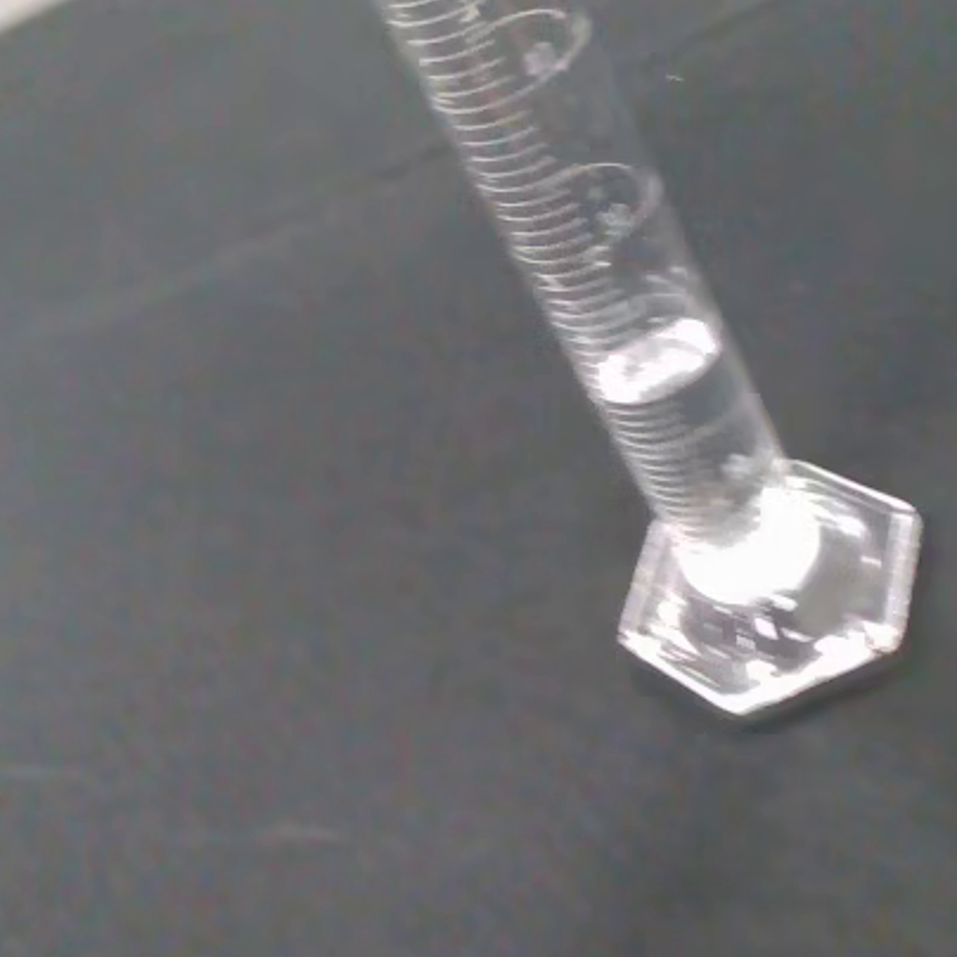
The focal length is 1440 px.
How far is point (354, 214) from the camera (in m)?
0.48
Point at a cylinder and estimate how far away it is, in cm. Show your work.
Pixel: (519, 84)
Opposite edges: (526, 278), (667, 201)
Size in the image = sqrt((667 - 526)^2 + (278 - 201)^2) = 161 px
Actual size ≈ 2.6 cm
Depth = focal length * actual size / size in the image = 1440 * 2.6 / 161 = 23.3 cm
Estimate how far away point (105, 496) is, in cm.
43.0
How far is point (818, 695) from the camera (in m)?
0.28
